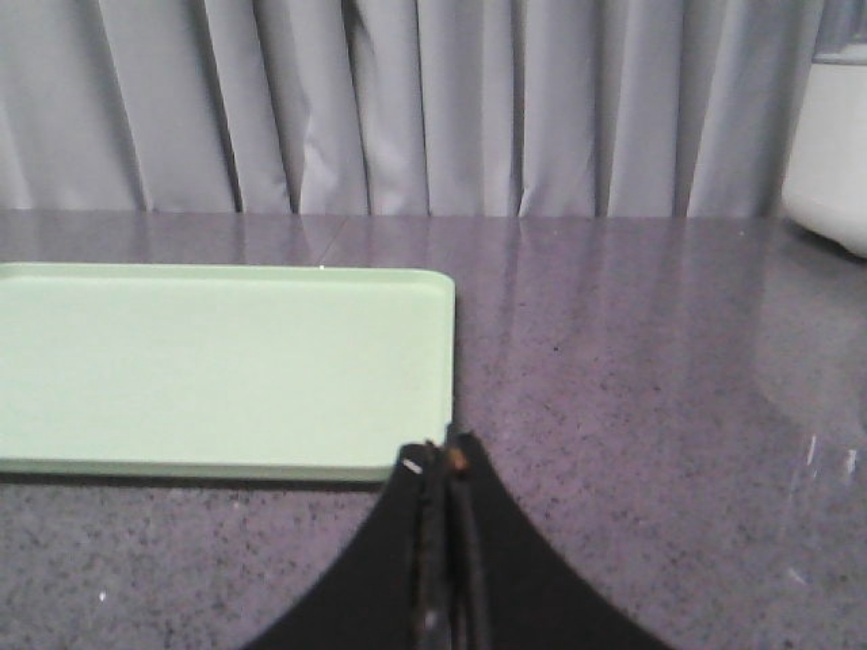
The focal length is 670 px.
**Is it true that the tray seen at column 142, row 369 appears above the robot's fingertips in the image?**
Yes

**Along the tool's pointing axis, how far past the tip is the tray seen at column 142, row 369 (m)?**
0.250 metres

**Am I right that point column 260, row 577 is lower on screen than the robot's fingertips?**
Yes

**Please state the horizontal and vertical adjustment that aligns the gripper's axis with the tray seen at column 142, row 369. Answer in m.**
Left by 0.169 metres and down by 0.097 metres

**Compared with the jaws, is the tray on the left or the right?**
Left

